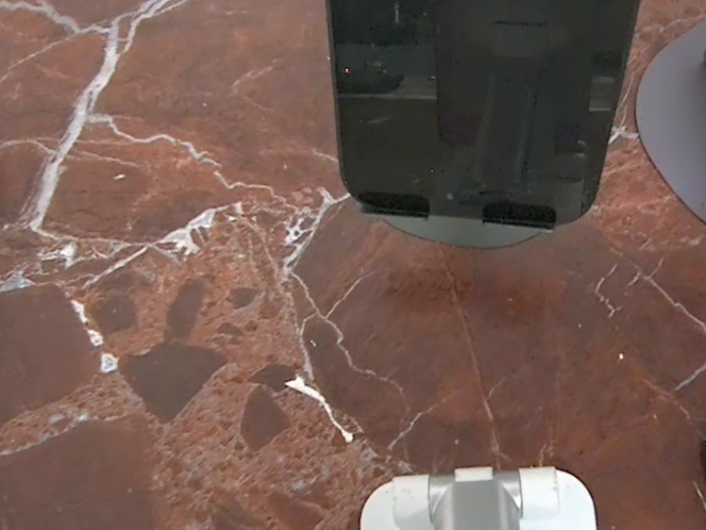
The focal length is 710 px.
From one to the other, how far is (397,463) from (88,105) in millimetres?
166

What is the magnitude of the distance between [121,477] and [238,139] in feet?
0.367

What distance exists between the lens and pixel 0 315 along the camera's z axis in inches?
9.97

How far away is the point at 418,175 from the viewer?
195mm

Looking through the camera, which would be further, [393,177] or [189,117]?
[189,117]

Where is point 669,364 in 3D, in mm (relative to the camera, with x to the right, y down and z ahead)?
(99, 29, 211)

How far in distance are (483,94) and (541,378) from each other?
0.087m

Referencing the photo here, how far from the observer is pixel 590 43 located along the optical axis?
0.532 ft

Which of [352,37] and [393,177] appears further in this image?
[393,177]

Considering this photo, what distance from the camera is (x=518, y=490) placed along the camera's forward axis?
7.14 inches

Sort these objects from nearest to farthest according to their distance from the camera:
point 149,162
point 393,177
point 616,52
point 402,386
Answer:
point 616,52
point 393,177
point 402,386
point 149,162

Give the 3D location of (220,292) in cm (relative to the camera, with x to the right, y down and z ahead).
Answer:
(-4.1, 0.9, 24.4)

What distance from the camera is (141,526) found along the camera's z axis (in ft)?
0.724

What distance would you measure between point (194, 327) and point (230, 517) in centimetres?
5.8

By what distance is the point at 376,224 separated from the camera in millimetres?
244

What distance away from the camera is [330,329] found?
0.233m

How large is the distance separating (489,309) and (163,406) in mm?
106

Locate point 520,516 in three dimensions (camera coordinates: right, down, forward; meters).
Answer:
(0.044, 0.061, 0.178)

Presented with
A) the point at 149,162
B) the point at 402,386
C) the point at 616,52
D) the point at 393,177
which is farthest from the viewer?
the point at 149,162

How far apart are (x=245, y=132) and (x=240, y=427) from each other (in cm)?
9.8

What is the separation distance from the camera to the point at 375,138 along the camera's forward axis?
0.190 metres

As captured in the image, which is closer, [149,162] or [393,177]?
[393,177]

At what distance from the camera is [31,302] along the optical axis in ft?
0.831
